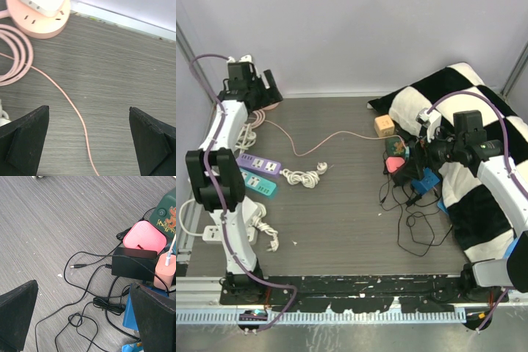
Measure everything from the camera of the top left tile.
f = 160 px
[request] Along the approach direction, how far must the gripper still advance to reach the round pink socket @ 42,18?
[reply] The forward offset of the round pink socket @ 42,18 from the gripper's fingertips along the gripper's pointing direction is 6.7 in.
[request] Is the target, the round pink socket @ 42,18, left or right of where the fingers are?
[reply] To grasp the round pink socket @ 42,18, the jaws have to slide left.
